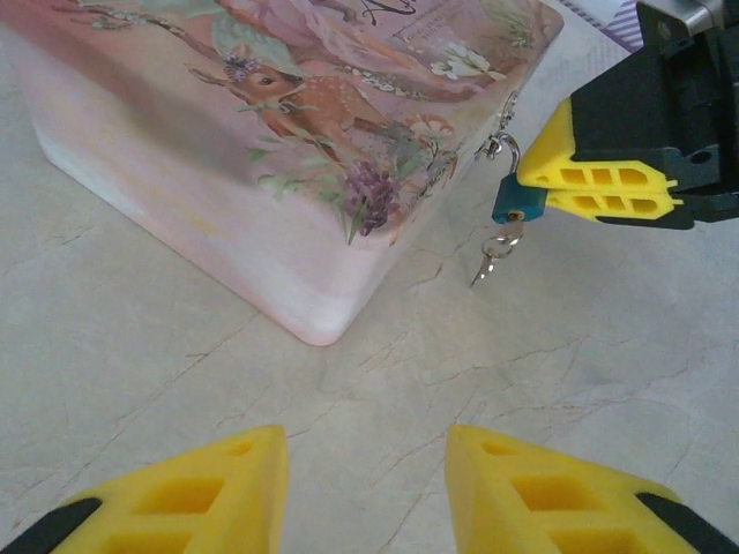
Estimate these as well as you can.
> distance camera the marbled table at pixel <554, 346>
Measure in mm. A rough figure will do. Return JSON.
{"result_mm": 235}
> Is it the point at <609, 272> or the point at <580, 161> that's closer to the camera? Return JSON.
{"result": "point at <580, 161>"}
> Need the closer of the point at <109, 306> and the key at pixel <495, 252> to the camera. Return JSON.
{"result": "point at <109, 306>"}
> Quick one: the point at <174, 321> nearer the lens than the point at <336, 260>? Return JSON.
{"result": false}
> In this picture, how far from the camera is the point at <105, 381> (mm)? A rough figure will do. Return JSON.
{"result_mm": 167}
> Could you tell me how far apart the point at <394, 115> and the key at pixel <495, 252> really are (mm)? A rough figure will do. Return JSON.
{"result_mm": 115}
